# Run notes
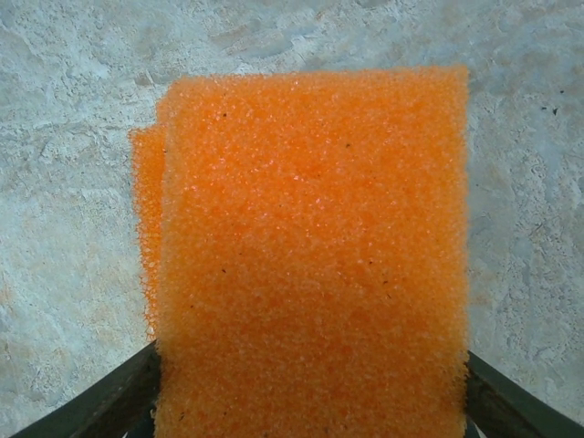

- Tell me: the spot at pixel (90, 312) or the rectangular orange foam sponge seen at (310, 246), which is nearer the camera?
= rectangular orange foam sponge seen at (310, 246)
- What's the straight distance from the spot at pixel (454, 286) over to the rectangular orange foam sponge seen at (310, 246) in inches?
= 1.2
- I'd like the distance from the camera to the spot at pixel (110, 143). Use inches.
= 6.2
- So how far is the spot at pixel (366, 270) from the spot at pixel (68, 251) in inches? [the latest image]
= 5.5
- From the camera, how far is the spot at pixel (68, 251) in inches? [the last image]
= 6.1
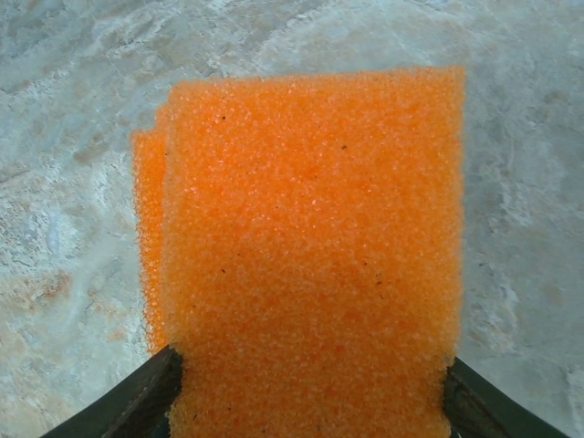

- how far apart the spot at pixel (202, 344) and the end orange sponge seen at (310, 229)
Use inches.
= 1.3
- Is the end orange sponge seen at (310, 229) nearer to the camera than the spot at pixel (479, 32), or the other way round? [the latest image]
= end orange sponge seen at (310, 229)
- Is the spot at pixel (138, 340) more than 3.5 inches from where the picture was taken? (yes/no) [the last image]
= yes
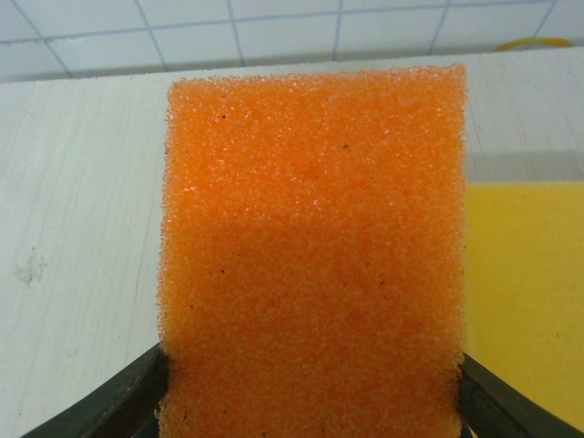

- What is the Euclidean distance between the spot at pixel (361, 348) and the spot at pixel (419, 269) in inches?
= 0.8
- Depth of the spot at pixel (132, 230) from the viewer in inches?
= 6.1
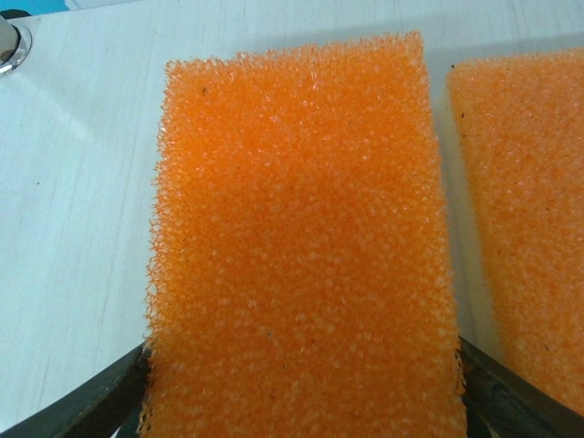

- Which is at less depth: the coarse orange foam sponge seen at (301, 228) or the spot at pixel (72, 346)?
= coarse orange foam sponge seen at (301, 228)
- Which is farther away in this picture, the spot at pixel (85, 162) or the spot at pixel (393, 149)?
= spot at pixel (85, 162)
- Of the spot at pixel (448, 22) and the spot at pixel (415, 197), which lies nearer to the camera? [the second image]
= spot at pixel (415, 197)
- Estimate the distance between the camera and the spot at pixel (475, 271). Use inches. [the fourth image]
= 3.8
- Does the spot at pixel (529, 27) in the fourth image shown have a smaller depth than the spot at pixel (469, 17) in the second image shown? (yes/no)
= yes
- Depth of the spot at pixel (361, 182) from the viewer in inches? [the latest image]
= 3.6
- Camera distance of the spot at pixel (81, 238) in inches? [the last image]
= 5.0
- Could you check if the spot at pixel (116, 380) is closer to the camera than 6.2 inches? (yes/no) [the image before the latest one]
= yes
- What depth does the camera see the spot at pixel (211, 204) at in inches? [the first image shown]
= 3.1
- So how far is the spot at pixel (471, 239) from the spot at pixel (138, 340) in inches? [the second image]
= 5.6
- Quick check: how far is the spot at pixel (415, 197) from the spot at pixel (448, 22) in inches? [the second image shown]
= 5.2
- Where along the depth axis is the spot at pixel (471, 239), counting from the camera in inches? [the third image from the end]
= 5.7
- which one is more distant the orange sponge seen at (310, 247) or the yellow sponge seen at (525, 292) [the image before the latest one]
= yellow sponge
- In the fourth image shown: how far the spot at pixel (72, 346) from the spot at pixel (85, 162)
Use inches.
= 2.7
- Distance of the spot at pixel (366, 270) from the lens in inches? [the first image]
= 2.9
